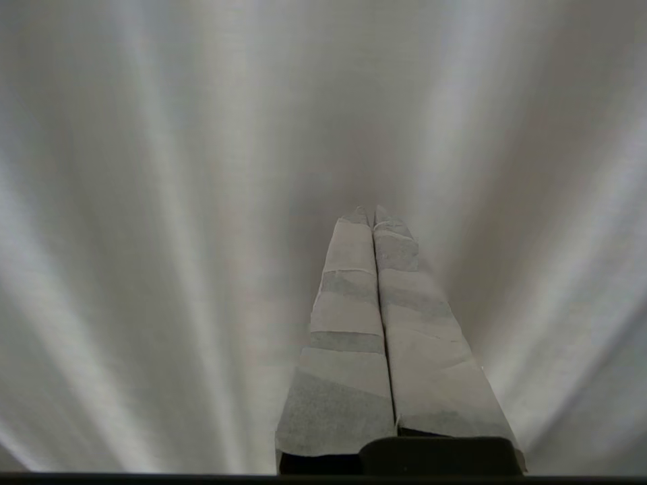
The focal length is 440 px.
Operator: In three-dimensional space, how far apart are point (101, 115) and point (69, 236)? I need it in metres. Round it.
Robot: About 0.13 m.
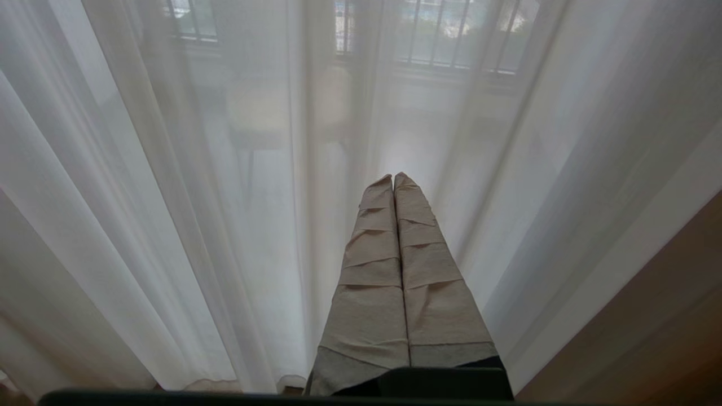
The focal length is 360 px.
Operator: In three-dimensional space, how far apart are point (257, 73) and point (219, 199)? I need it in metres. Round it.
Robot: About 0.22 m.
